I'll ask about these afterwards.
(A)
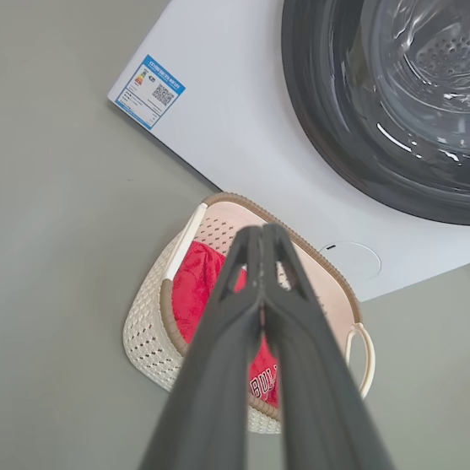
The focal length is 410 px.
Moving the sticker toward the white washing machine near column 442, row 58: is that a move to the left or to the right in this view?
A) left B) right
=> B
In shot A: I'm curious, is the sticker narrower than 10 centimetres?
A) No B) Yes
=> B
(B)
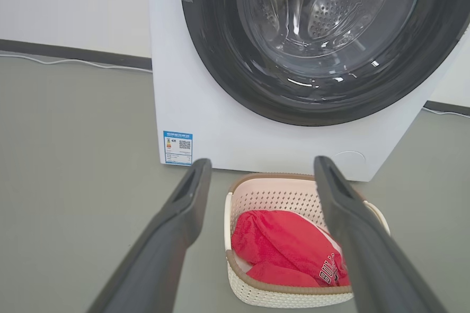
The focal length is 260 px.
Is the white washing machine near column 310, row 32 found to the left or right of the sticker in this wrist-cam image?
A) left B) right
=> B
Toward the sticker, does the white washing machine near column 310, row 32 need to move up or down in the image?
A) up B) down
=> B
